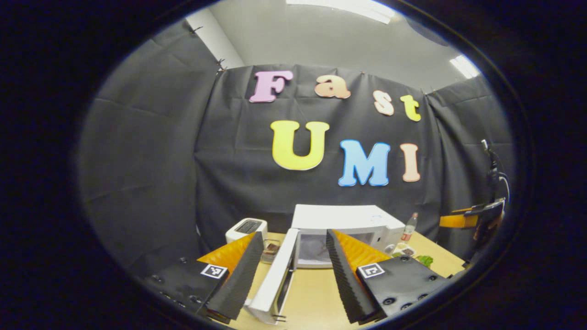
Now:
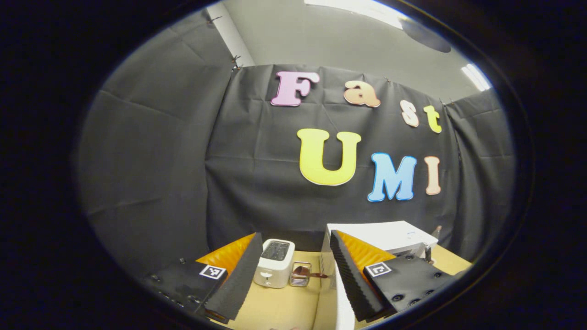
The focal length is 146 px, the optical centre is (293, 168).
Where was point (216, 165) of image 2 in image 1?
[203, 156]
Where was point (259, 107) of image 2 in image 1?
[239, 104]
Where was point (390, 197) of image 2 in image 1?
[363, 182]
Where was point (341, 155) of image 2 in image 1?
[310, 143]
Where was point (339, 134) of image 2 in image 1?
[308, 124]
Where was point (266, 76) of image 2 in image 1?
[246, 76]
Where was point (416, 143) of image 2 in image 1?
[390, 130]
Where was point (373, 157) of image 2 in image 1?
[342, 144]
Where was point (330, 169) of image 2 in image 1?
[300, 155]
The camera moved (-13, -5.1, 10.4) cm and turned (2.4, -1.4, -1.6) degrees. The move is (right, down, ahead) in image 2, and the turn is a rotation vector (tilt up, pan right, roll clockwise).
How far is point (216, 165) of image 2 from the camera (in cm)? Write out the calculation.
Same point in image 1: (203, 156)
Lens distortion: too large to triangulate
Depth by eye ~ 72.6 cm
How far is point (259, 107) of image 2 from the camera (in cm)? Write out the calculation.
Same point in image 1: (239, 104)
Lens distortion: too large to triangulate
Depth by eye ~ 78.8 cm
